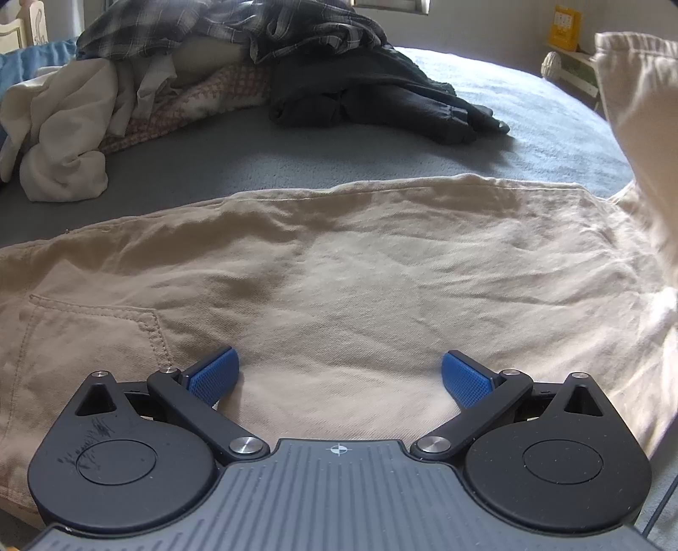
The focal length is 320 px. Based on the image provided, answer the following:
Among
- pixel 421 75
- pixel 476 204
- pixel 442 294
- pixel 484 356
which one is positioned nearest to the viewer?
pixel 484 356

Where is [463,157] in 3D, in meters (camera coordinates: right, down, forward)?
(0.123, -0.120, 0.282)

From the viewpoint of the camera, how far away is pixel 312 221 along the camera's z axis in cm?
19.9

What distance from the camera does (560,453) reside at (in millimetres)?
49

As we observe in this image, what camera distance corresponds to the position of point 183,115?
289mm

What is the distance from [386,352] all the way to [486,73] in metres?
0.83

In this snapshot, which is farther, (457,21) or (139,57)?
(457,21)

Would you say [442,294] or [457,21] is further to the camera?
[457,21]

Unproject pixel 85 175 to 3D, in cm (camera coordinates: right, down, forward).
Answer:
(-25.6, -10.5, 23.2)

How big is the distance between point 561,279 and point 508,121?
0.33 metres

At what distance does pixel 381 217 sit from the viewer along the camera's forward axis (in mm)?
200

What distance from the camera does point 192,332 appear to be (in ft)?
0.47

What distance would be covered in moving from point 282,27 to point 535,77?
967 mm

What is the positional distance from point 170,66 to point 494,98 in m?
0.53

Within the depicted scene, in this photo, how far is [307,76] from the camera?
0.28 m

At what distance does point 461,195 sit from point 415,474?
0.20m

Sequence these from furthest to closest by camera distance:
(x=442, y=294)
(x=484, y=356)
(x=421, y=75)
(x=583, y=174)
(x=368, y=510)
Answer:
(x=421, y=75), (x=583, y=174), (x=442, y=294), (x=484, y=356), (x=368, y=510)

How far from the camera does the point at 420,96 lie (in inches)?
11.38

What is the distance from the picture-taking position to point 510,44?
1200 mm

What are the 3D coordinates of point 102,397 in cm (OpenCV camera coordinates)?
(-7.4, 3.7, 7.4)

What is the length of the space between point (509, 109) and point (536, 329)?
0.46m

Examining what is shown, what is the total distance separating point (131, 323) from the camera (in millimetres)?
139

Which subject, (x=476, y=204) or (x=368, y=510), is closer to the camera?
(x=368, y=510)
